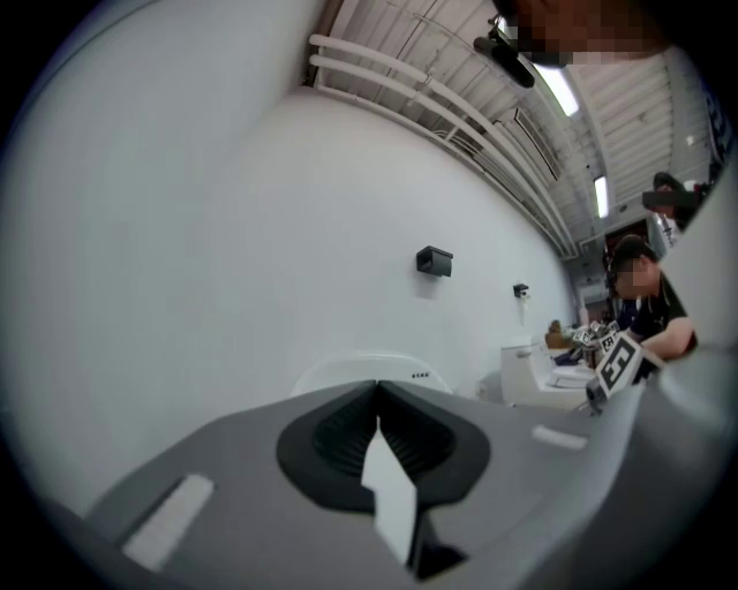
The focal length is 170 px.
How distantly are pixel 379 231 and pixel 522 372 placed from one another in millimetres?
1056

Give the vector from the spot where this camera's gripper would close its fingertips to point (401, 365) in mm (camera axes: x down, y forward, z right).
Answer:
(118, 289, 66)

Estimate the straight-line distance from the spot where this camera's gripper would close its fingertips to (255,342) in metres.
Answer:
0.559

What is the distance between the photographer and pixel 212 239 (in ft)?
1.588

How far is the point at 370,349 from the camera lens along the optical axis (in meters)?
0.664

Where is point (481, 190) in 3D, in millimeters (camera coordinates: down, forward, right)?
(-1035, 1400, 1090)

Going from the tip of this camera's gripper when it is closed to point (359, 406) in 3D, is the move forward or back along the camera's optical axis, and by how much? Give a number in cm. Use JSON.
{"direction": "back", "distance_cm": 3.0}

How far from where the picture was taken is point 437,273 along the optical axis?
79.8 cm

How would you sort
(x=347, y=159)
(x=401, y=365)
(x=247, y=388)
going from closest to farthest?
(x=401, y=365) → (x=247, y=388) → (x=347, y=159)

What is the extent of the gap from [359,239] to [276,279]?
38.0cm

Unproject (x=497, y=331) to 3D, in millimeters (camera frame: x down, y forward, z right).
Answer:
(259, 1070, 901)

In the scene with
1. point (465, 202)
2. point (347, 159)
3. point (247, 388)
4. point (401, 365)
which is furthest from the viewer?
point (465, 202)

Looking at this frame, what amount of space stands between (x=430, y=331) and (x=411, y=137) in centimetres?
149.8

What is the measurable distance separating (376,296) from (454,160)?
1.624 metres

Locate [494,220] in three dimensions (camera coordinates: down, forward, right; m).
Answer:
(-0.702, 1.365, 1.155)

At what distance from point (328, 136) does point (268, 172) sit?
1.502ft

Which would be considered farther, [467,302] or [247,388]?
[467,302]

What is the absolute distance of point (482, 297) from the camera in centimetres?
104.5

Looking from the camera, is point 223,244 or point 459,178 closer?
point 223,244

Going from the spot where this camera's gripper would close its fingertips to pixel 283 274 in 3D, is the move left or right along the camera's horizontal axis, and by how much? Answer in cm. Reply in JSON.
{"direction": "left", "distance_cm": 32.2}

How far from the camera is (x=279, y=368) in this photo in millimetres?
517

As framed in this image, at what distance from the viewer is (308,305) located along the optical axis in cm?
59.8

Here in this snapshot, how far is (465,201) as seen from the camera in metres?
1.202

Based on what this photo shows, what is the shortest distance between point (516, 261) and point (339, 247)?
5.689ft

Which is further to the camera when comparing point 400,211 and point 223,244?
point 400,211

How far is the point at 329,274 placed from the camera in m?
0.652

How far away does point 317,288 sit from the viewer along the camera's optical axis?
0.623 m
